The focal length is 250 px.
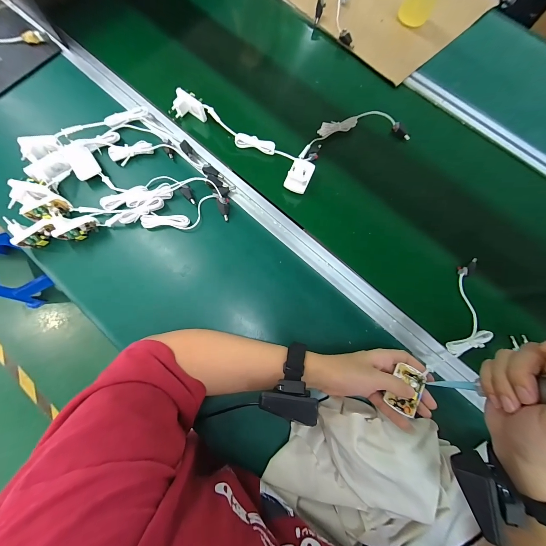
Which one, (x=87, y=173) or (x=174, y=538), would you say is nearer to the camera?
(x=174, y=538)

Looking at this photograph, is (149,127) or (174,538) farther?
(149,127)

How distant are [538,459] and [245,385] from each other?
278mm

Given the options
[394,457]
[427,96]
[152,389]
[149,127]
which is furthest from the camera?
[427,96]

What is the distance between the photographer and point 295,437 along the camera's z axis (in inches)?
13.18

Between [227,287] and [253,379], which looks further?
[227,287]

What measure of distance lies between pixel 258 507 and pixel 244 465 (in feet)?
0.220

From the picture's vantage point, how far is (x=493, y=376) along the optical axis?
229 mm

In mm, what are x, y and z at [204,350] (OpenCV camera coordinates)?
(-86, 98, 310)

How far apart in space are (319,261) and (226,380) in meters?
0.235

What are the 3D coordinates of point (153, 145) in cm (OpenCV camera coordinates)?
(-21.7, -23.2, 44.4)

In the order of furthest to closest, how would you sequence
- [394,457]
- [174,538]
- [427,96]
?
[427,96] > [394,457] > [174,538]

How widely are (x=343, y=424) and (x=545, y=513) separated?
6.99 inches

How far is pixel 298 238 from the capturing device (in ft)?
1.399

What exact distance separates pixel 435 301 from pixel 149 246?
1.755ft

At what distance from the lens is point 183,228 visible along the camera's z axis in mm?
420

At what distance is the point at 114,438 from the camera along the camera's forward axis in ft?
0.614

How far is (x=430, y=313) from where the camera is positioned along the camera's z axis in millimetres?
476

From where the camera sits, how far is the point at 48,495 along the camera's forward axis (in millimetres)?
145

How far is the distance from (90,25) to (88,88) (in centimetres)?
27.1

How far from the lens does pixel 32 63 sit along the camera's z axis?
49.5cm

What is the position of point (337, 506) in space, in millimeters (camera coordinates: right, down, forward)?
(84, 305, 321)

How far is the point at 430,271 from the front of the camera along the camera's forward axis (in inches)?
19.20
